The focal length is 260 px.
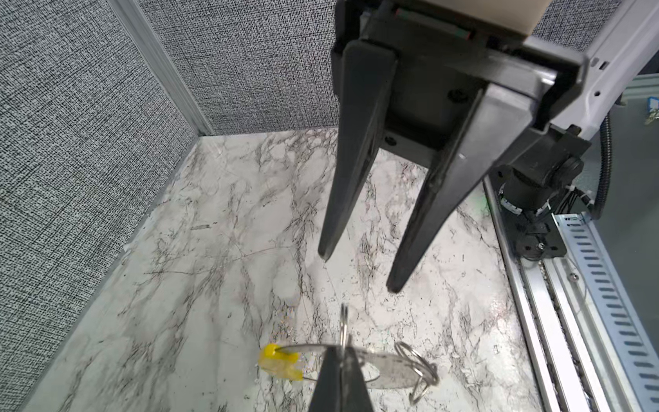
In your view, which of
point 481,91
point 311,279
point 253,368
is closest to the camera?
point 481,91

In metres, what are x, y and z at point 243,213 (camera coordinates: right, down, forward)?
(-0.178, 0.015, 0.552)

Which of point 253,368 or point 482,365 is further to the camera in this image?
point 253,368

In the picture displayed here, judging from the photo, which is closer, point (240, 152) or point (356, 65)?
point (356, 65)

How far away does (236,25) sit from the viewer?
1.973ft

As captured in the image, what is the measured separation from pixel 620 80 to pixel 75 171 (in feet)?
2.741

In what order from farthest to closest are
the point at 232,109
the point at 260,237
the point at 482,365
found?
1. the point at 232,109
2. the point at 260,237
3. the point at 482,365

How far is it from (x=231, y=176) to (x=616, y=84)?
25.62 inches

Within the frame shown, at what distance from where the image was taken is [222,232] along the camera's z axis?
532 millimetres

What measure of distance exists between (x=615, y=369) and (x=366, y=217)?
0.364 metres

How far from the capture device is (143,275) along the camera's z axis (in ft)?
1.659

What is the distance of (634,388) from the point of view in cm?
27.5

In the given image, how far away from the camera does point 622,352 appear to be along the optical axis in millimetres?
296

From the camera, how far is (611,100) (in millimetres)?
289

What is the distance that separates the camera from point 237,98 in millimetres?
737

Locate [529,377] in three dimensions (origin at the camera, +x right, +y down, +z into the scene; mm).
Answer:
(239, 192, 300)

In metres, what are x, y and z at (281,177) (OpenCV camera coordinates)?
(-0.106, -0.059, 0.596)

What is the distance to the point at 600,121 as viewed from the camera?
29.9 cm

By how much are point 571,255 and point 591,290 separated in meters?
0.050

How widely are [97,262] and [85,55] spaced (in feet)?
1.254

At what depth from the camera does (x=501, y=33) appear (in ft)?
0.327

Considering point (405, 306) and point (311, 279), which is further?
point (311, 279)

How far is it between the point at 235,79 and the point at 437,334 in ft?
2.302
